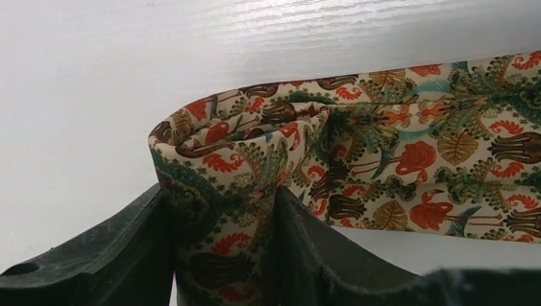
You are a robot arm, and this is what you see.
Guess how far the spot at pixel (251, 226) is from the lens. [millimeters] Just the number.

121

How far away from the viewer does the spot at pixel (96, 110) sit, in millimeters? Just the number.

226

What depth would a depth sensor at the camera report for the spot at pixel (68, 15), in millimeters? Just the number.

215

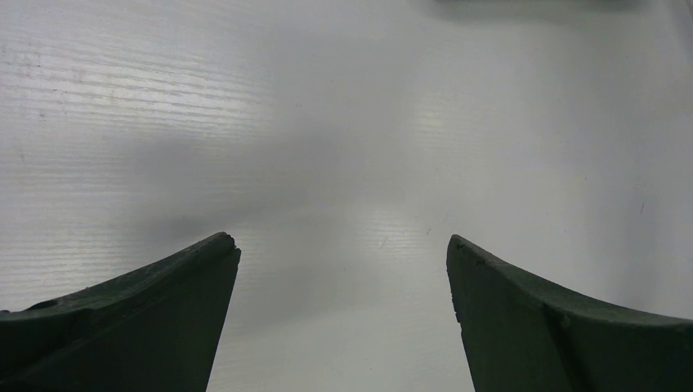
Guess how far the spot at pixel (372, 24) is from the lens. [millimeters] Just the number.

238

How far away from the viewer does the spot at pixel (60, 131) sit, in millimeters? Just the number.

173

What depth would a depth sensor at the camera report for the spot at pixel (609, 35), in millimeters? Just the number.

358

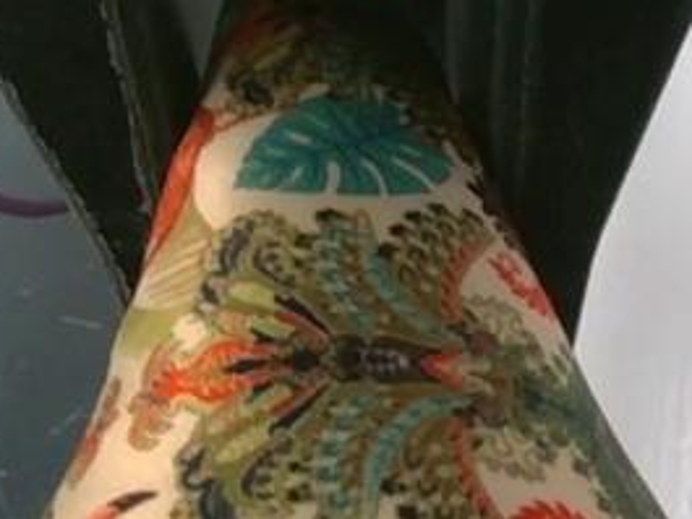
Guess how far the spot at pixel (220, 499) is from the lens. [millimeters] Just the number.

74

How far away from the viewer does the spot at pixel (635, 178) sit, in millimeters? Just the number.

365

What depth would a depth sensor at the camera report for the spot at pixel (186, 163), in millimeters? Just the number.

99

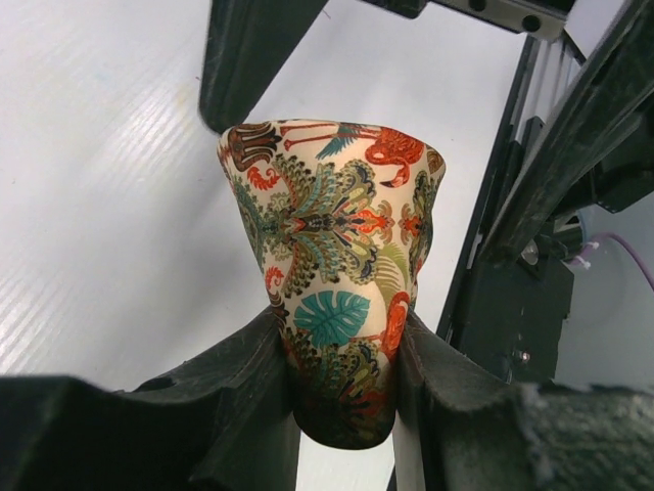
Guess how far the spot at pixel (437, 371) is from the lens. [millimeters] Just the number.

80

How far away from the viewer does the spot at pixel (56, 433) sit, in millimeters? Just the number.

33

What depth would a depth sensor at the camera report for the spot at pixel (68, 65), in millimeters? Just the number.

248

